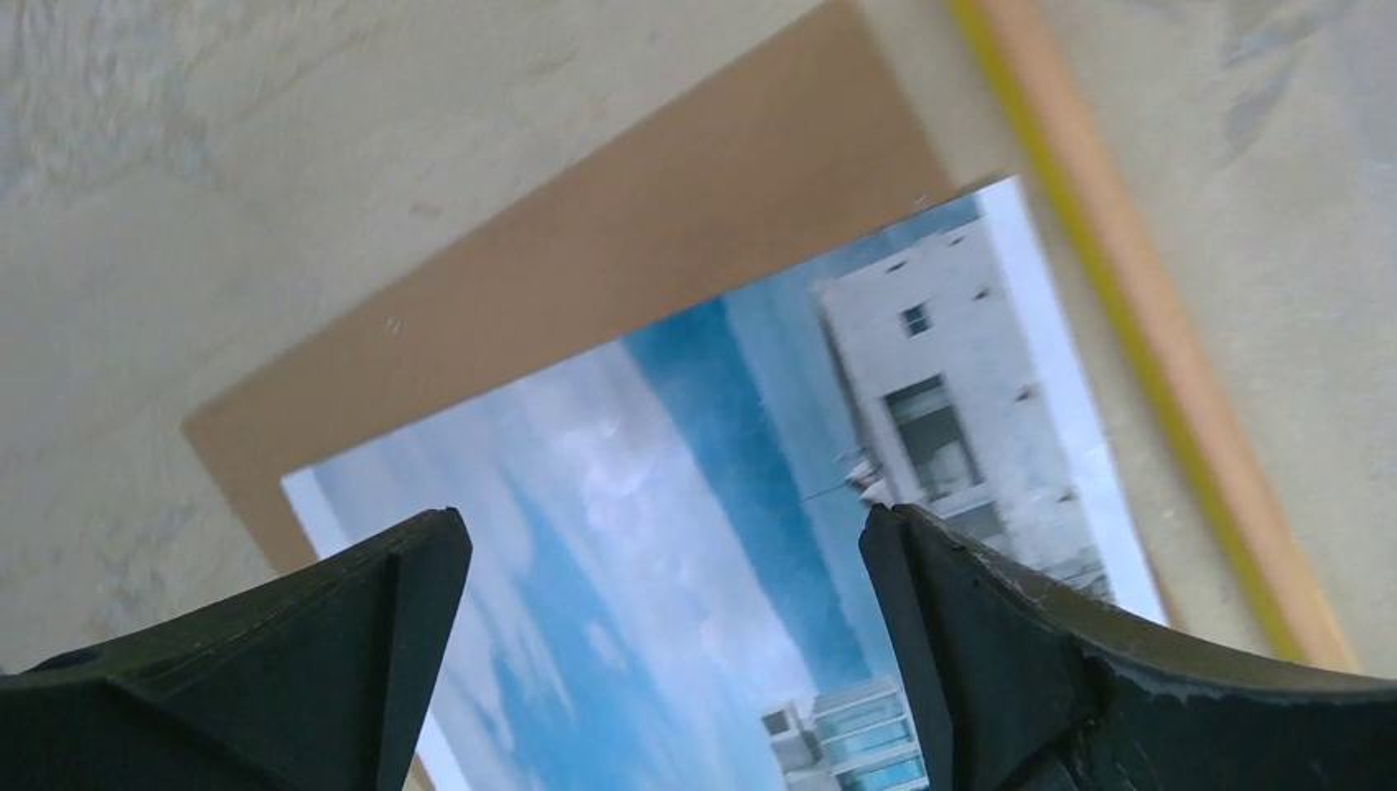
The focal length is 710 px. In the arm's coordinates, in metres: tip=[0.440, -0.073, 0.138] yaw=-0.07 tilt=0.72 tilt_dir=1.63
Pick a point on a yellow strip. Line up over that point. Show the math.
Yellow strip: pixel (1055, 182)
Going straight down, the gripper lands at: (721, 434)
Gap right in the image ≈ 0.114 m
Gap up in the image ≈ 0.089 m
Image right, in the arm's axes = (cos(yaw), sin(yaw)) = (cos(-0.07), sin(-0.07)) = (0.998, -0.070)
Image up, in the arm's axes = (-sin(yaw), cos(yaw)) = (0.070, 0.998)
Move = gap right × image right + gap up × image up = 0.114 × (0.998, -0.070) + 0.089 × (0.070, 0.998) = (0.120, 0.081) m
Target = tip + move = (0.440, -0.073) + (0.120, 0.081) = (0.560, 0.008) m
Length of the move = √(0.120² + 0.081²) = 0.145 m
Lined up to begin with (within 0.02 m)? 0.145 ≥ 0.02, so no
